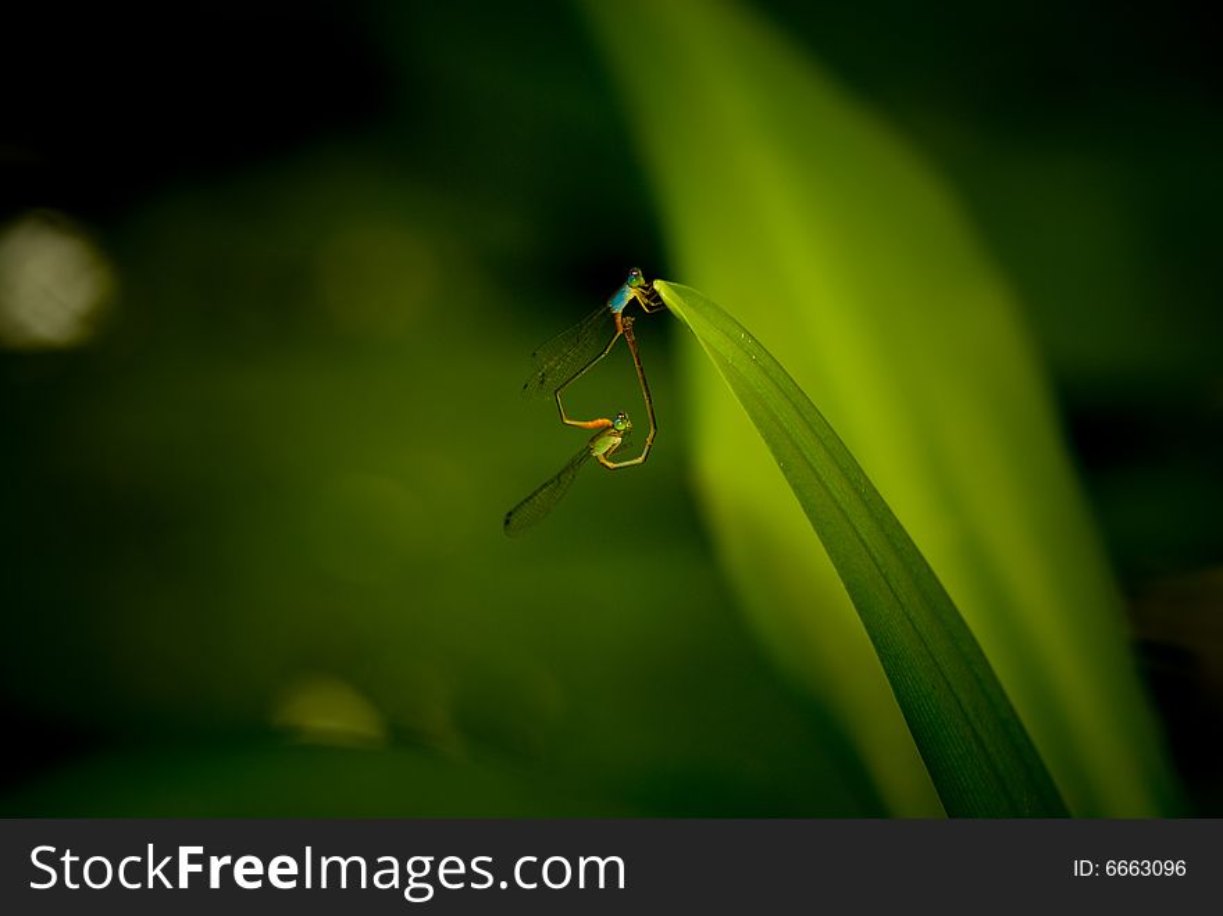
the mating damselfly pair grip opening:
1.6 centimetres.
physical length of the mating damselfly pair:
3.6 centimetres.
